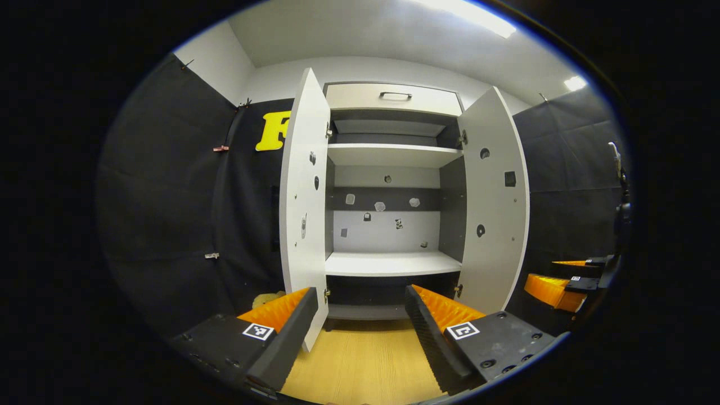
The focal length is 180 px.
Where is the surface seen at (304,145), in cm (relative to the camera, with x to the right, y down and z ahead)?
(-11.6, -14.6, 35.4)

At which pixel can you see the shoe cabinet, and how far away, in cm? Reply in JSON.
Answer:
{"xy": [388, 185], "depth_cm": 82.5}

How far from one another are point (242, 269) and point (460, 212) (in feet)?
3.922

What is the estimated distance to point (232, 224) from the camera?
0.860 metres

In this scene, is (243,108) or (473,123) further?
(243,108)

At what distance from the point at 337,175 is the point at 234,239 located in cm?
74.6

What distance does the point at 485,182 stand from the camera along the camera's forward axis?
408 millimetres

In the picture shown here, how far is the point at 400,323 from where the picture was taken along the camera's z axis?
628 millimetres

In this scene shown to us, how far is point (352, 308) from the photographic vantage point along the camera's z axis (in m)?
0.642

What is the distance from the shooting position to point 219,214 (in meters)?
0.810

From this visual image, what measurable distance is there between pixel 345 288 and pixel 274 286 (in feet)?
1.524

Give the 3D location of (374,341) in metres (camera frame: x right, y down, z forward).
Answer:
(0.064, 0.608, 0.512)

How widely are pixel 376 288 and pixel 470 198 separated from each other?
0.660 meters

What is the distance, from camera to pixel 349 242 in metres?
0.832

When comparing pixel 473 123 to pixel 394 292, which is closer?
pixel 473 123

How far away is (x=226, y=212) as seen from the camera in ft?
2.764

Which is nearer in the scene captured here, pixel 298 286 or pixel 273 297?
pixel 298 286

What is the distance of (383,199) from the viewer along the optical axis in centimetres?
82.5
